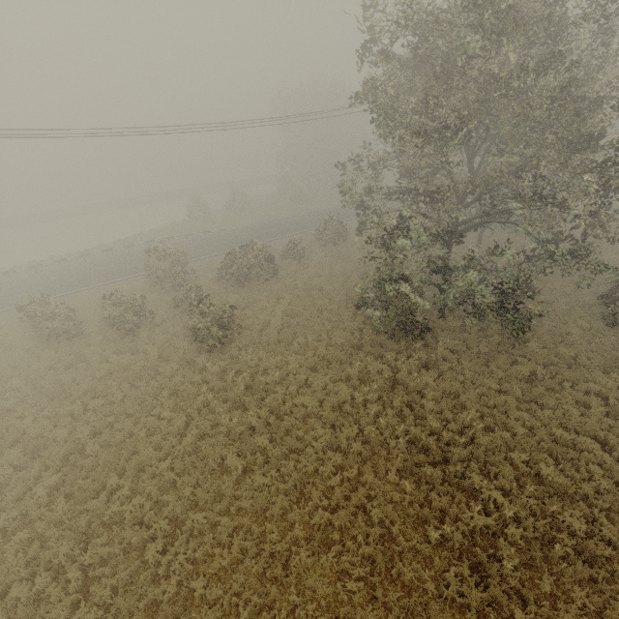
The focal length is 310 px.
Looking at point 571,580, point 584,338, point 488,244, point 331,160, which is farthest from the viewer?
point 331,160

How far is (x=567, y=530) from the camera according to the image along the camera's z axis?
27.1ft

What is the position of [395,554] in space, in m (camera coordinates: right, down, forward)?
(2.39, 6.84, 8.64)

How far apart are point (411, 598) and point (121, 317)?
1864cm

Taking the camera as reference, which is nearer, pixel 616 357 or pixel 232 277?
pixel 616 357

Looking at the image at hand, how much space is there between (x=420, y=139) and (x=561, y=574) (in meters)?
13.4

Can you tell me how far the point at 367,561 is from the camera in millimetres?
8719

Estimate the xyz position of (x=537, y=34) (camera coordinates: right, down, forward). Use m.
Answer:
(7.18, -8.68, 9.76)

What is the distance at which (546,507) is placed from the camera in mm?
9133

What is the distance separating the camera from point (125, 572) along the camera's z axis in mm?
8570

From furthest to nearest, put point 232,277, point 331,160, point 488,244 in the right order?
1. point 331,160
2. point 488,244
3. point 232,277

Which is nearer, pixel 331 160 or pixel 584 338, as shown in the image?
pixel 584 338

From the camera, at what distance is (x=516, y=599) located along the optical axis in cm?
766

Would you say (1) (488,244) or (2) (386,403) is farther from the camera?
(1) (488,244)

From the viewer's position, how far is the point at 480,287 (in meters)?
13.9

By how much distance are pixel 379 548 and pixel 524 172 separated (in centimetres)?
1462

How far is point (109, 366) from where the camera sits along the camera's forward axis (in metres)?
16.4

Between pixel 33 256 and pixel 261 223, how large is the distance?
26848 mm

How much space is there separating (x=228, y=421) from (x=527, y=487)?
1066cm

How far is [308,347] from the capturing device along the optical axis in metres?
16.4

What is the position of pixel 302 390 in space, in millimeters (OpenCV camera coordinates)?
(-334, 3716, 14242)
